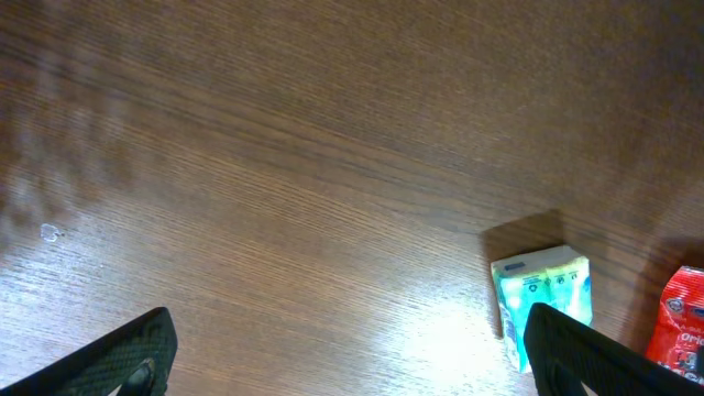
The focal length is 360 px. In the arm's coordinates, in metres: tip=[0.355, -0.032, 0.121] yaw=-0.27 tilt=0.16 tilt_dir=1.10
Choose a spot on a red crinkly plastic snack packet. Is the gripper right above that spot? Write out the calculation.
Red crinkly plastic snack packet: pixel (675, 347)
Spot straight below the gripper: (345, 190)
Gap right in the picture ≈ 0.226 m
Gap up in the picture ≈ -0.105 m
Picture right, in the arm's axes = (cos(yaw), sin(yaw)) = (cos(-0.27), sin(-0.27)) = (0.964, -0.267)
Picture up, in the arm's axes = (-sin(yaw), cos(yaw)) = (0.267, 0.964)
Move = gap right · picture right + gap up · picture up = 0.226 · (0.964, -0.267) + (-0.105) · (0.267, 0.964) = (0.190, -0.162) m
Target = tip + move = (0.355, -0.032) + (0.190, -0.162) = (0.545, -0.194) m
Length of the move = √(0.190² + (-0.162)²) = 0.250 m
Lined up (within 0.02 m)? 0.250 ≥ 0.02, so no
